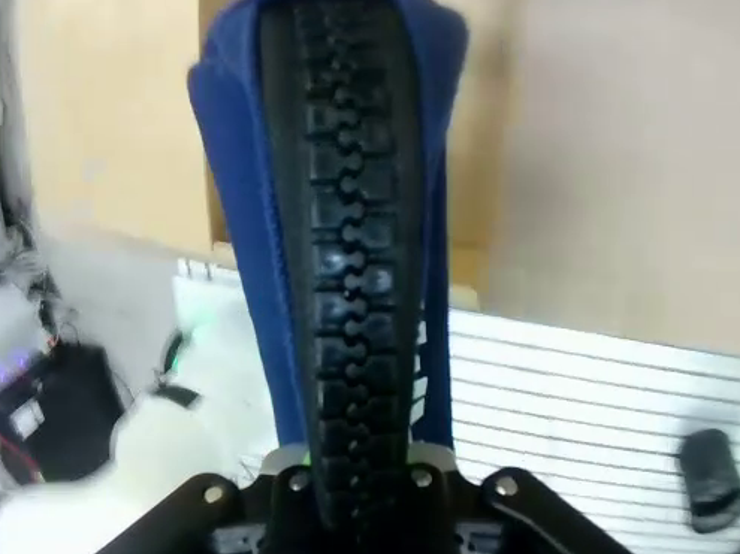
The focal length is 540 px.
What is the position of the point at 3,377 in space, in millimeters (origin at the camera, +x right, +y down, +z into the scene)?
(-1481, 410, 1803)

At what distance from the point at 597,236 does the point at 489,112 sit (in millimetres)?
116

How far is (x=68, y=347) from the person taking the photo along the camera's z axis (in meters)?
2.002

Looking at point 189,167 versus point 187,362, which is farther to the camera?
point 187,362

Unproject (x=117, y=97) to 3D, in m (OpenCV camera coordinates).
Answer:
(-0.177, -0.128, 0.338)

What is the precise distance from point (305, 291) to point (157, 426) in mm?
431

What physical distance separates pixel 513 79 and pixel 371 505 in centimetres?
31.2

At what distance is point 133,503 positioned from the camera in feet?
1.173

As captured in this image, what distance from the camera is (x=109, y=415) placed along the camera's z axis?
6.457ft

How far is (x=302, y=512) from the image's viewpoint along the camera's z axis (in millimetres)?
98

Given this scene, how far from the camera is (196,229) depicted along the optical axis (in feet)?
1.151

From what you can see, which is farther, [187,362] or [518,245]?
[187,362]

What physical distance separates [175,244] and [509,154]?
242mm

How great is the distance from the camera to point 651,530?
2.030 feet

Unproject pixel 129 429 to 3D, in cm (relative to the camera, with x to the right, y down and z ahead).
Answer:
(-21.9, 14.1, 44.5)

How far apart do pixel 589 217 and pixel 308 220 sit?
327 mm

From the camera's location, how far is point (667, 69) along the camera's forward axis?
0.979 ft

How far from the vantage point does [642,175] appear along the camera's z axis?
33.3cm

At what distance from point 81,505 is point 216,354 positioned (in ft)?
0.726

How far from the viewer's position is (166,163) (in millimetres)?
341

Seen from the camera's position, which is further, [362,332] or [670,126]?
[670,126]

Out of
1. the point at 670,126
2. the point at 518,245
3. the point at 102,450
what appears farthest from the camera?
the point at 102,450

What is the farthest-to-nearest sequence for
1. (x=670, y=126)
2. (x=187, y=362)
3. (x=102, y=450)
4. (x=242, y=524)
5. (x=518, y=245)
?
(x=102, y=450) > (x=187, y=362) > (x=518, y=245) > (x=670, y=126) > (x=242, y=524)
